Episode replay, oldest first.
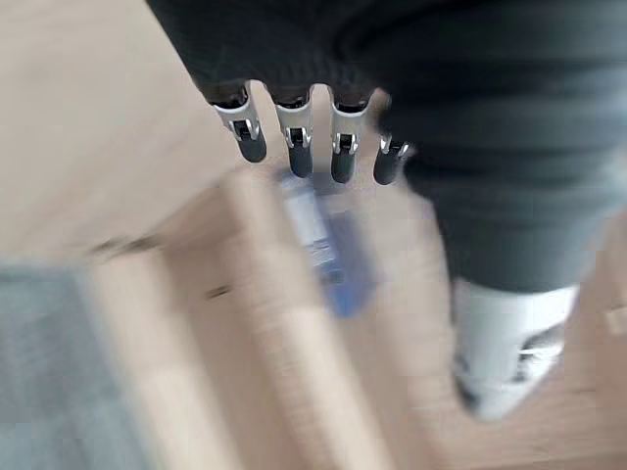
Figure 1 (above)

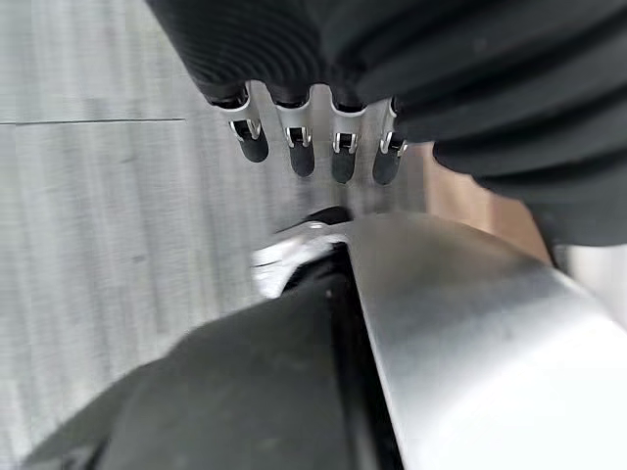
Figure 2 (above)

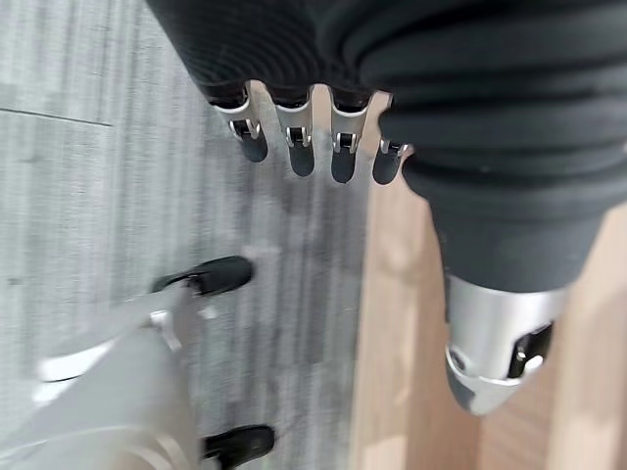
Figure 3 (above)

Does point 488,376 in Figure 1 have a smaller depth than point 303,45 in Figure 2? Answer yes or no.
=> no
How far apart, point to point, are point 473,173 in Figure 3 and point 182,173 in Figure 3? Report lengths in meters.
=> approximately 0.603 meters
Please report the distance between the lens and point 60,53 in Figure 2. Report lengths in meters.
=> approximately 0.598 meters
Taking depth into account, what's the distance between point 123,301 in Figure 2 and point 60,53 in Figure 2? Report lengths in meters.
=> approximately 0.502 meters
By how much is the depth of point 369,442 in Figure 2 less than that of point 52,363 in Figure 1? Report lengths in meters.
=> 0.496 meters
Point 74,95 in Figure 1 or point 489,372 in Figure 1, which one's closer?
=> point 489,372 in Figure 1
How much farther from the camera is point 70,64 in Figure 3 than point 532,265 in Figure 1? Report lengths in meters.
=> 0.444 meters
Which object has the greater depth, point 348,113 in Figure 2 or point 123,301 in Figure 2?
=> point 123,301 in Figure 2
